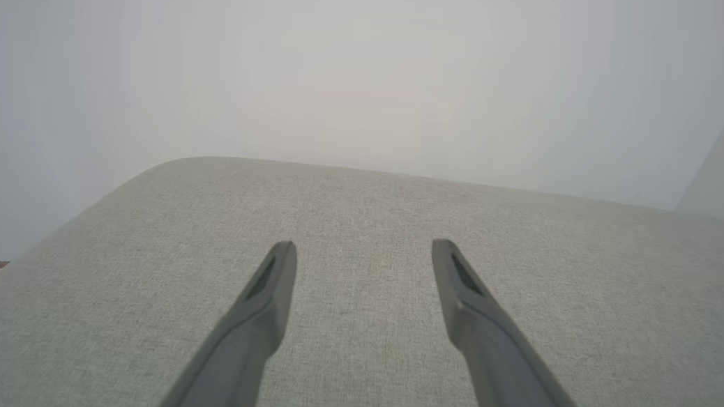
So which is further, the spot at (x=340, y=14) or the spot at (x=151, y=228)? the spot at (x=340, y=14)
Of the spot at (x=558, y=311) and the spot at (x=695, y=259), which lies nearer to the camera? the spot at (x=558, y=311)
How far does the camera sit from the spot at (x=489, y=385)? 6.7 cm
Now determine: the spot at (x=425, y=323) or the spot at (x=385, y=217), which is farther from the camera? the spot at (x=385, y=217)
What's the 3D distance the spot at (x=385, y=217) to the spot at (x=151, y=228)? 24.3 cm
